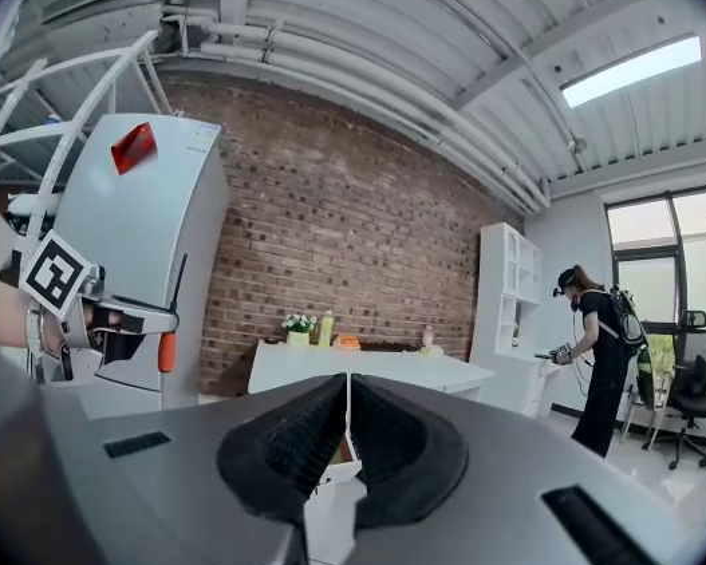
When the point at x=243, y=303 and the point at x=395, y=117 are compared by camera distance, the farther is the point at x=395, y=117.
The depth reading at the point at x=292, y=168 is 1176 mm.
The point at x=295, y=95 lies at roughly 1174 mm from the camera.
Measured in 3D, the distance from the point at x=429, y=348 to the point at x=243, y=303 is 1251 mm.
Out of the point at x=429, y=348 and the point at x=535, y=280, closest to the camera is the point at x=429, y=348.
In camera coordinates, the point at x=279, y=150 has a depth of 1140 mm.
